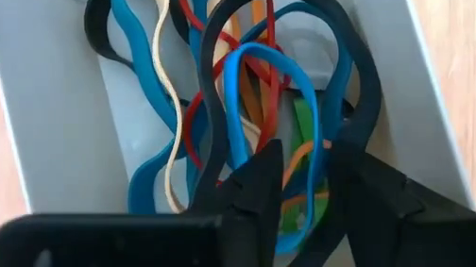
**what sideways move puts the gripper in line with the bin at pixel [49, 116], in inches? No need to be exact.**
4 inches left, approximately.

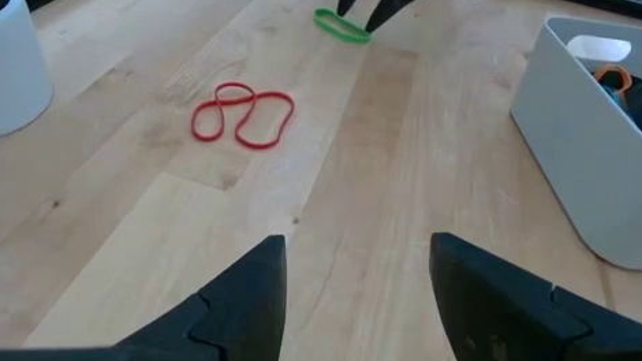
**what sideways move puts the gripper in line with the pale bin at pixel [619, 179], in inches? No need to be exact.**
7 inches right, approximately.

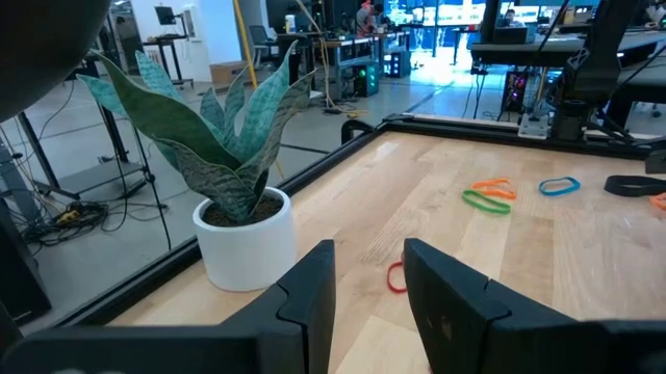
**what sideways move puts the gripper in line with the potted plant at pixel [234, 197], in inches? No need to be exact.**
4 inches left, approximately.

